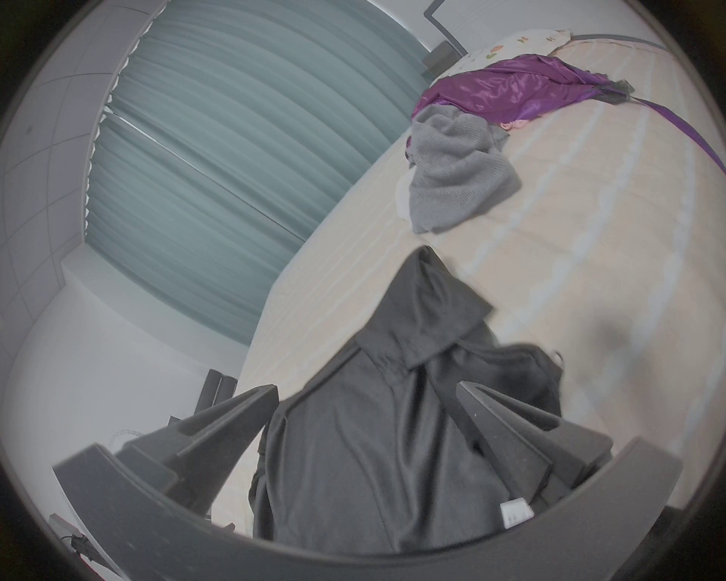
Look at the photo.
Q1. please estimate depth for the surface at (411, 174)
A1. The surface at (411, 174) sits about 0.320 m away.

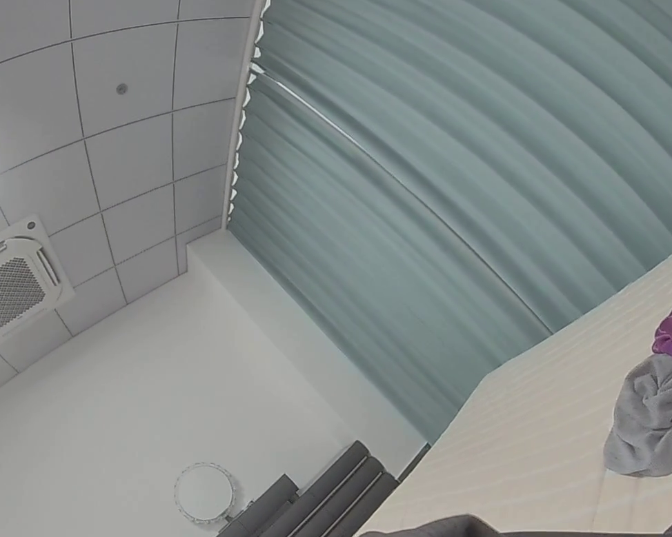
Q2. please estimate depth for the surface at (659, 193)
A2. The surface at (659, 193) sits about 1.145 m away.

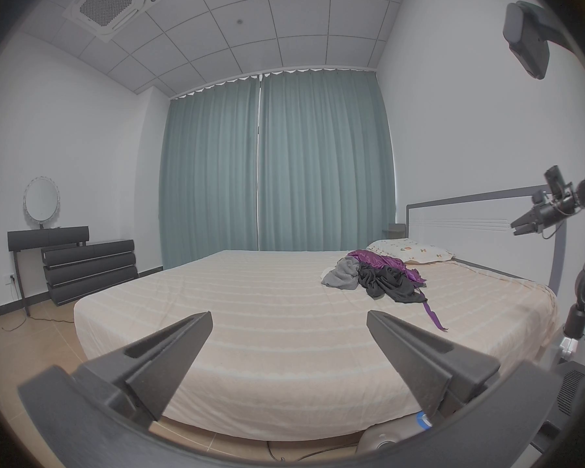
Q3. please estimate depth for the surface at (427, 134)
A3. The surface at (427, 134) sits about 1.100 m away.

